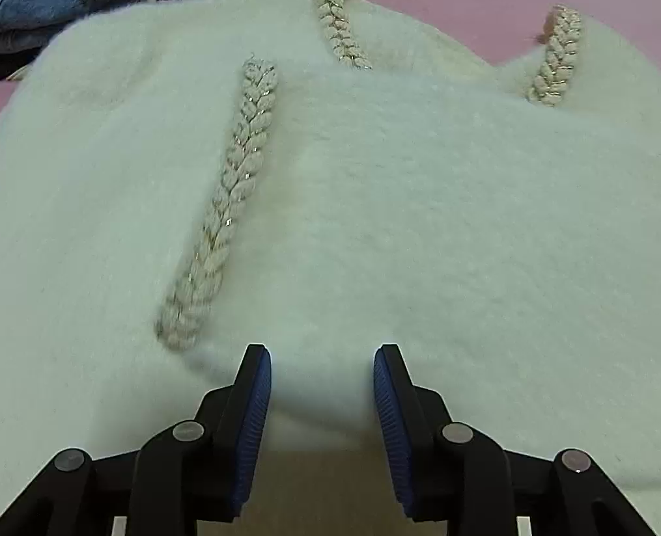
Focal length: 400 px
1. What's the range from the camera to point (x=49, y=327)? Measure in centimeters. Roughly is fine. Answer in JSON.
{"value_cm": 13}
2. Is the gap between the camera and point (x=200, y=10) smaller than 41 centimeters? Answer in JSON.
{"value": true}
3. Is point (x=81, y=528) nearer to the camera than point (x=6, y=151), or the other way round? Answer in JSON.
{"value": "point (x=81, y=528)"}
4. Roughly how far is point (x=639, y=324) from point (x=49, y=327) in the actual scene? Measure in centimeters. Roughly is fine. Answer in JSON.
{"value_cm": 25}
5. What's the range from the camera to point (x=99, y=231)? Measure in centimeters. Roughly is fine. Answer in JSON.
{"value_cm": 15}
6. distance camera point (x=615, y=302)
Measure in centimeters. Roughly is fine. Answer in JSON.
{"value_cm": 14}
